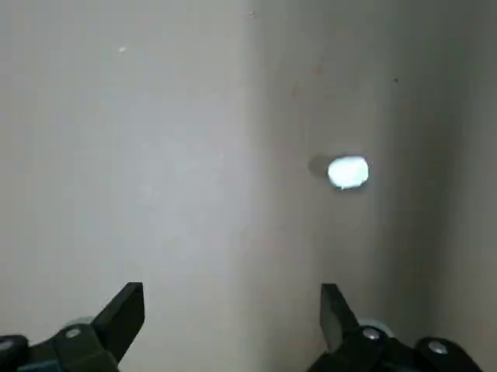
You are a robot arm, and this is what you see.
### How far in front of the tool tip does the modeling clay sample seen at (348,170) sit along the gripper's axis, ignoring sideways offset? Reply in plain English.
About 23.3 cm, forward only.

### Which way is the modeling clay sample seen at (348,170) from the fingertips, left or right, and how far? Reply in plain English.
12.8 cm to the right to line up with the modeling clay sample seen at (348,170).

### What's the vertical misalignment between the gripper heading and the modeling clay sample seen at (348,170), seen in the wrist cam? Reply in plain English.
A correction of 4.6 cm up.

